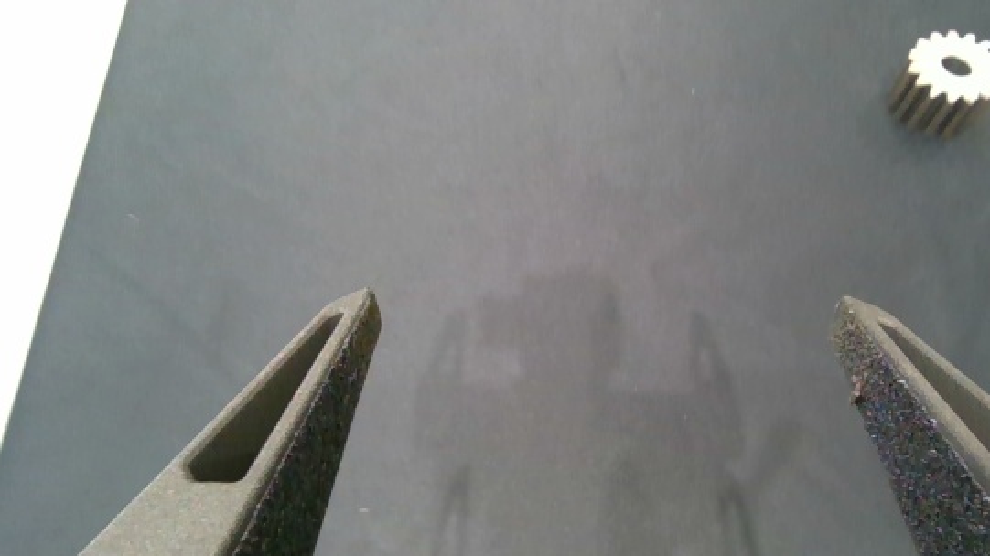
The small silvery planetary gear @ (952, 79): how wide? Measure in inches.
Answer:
Approx. 1.5 inches
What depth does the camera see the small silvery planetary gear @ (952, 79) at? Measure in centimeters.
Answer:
Approx. 26.8 centimeters
